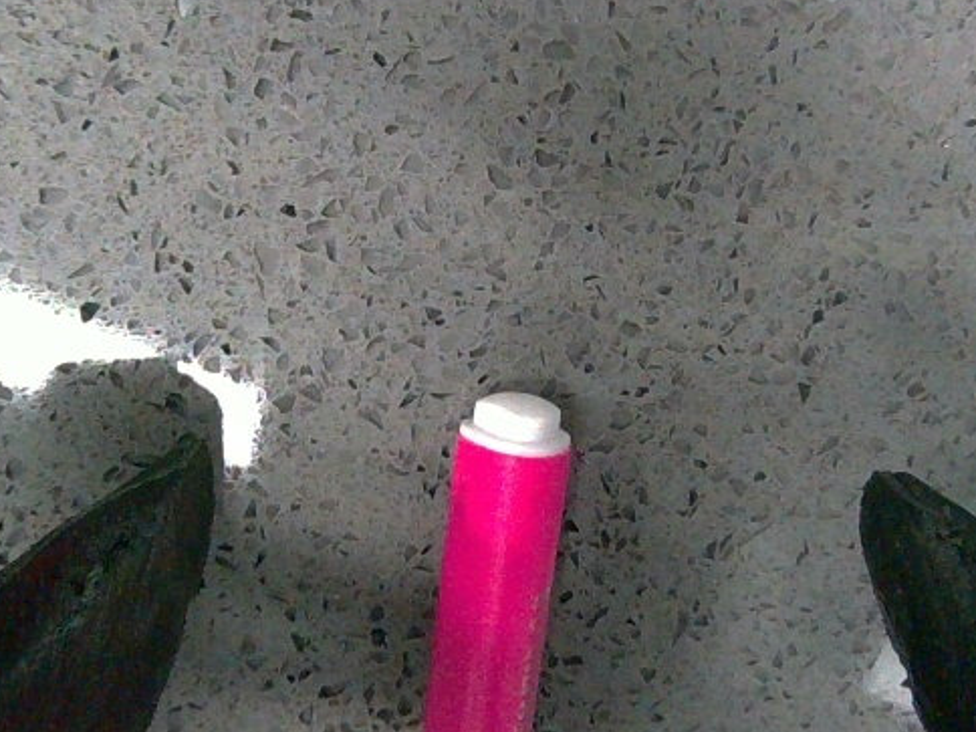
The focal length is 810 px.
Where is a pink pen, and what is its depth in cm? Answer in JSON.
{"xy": [517, 448], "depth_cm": 9.8}
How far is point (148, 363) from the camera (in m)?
0.099
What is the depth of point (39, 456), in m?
0.097
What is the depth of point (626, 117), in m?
0.109
